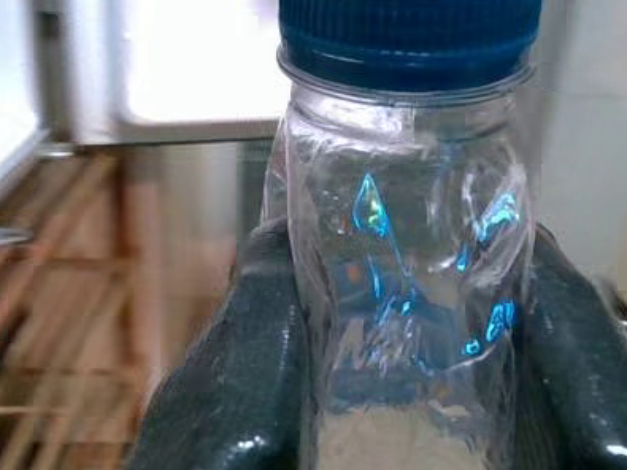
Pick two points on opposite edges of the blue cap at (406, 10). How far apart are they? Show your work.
Actual size ≈ 2.8 cm
Endpoints: (279, 4), (539, 18)
Apparent size = sqrt((539 - 279)^2 + (18 - 4)^2) = 260 px
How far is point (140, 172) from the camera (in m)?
0.790
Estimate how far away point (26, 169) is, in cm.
58.6
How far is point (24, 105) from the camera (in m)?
0.617
